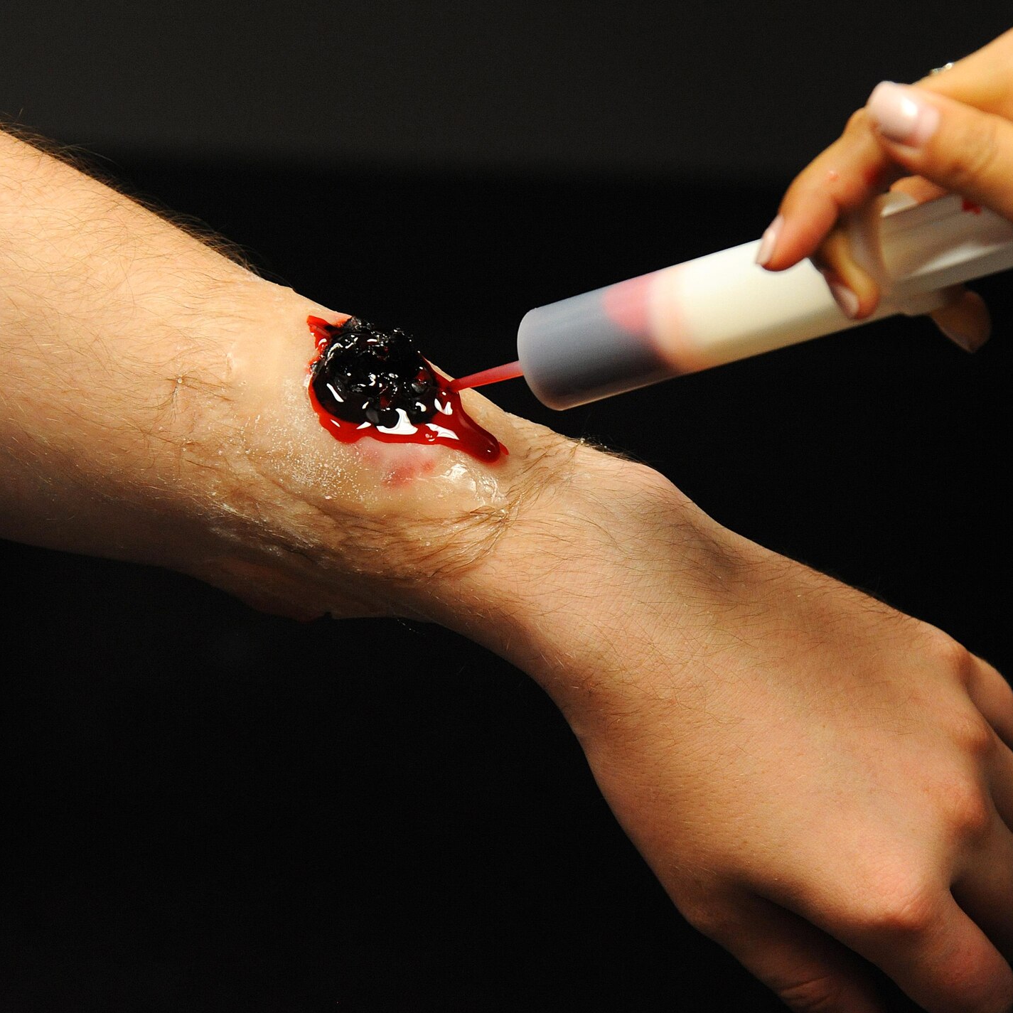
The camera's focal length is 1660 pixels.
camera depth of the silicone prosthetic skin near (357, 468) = 0.430 metres
